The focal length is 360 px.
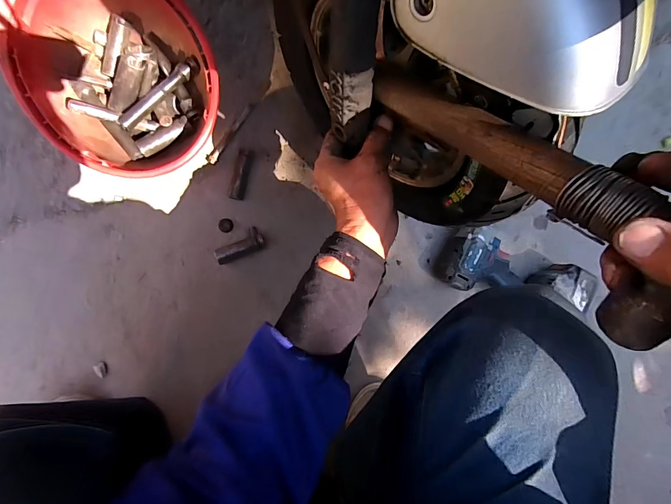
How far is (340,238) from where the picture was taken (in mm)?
325

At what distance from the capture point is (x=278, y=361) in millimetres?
288

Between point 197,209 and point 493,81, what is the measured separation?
1.538ft

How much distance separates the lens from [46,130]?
0.424 meters

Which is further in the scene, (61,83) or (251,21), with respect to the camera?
(251,21)

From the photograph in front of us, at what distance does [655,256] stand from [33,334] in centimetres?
72.0

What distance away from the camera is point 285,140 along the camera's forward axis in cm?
58.7

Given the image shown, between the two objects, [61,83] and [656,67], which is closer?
[61,83]

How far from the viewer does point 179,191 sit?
56.6 cm

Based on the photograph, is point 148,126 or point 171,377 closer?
point 148,126

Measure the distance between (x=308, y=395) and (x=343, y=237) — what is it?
5.41 inches

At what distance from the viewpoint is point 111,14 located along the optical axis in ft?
1.545

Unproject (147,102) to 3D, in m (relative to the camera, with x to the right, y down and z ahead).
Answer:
(-0.253, -0.200, 0.479)

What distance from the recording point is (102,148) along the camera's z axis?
19.20 inches

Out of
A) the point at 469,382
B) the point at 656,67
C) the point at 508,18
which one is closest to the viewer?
the point at 508,18

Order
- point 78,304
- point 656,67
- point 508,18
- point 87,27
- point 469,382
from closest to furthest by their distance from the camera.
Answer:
point 508,18 → point 469,382 → point 87,27 → point 78,304 → point 656,67

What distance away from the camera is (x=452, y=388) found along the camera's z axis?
0.281 metres

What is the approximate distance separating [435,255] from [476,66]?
42.0cm

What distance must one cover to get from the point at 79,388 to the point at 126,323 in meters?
0.110

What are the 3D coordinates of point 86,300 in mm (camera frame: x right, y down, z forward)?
(-382, 74, 548)

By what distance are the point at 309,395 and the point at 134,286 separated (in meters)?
0.404

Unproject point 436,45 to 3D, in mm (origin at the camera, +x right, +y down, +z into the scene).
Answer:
(67, -137, 237)

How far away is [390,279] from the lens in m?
0.614
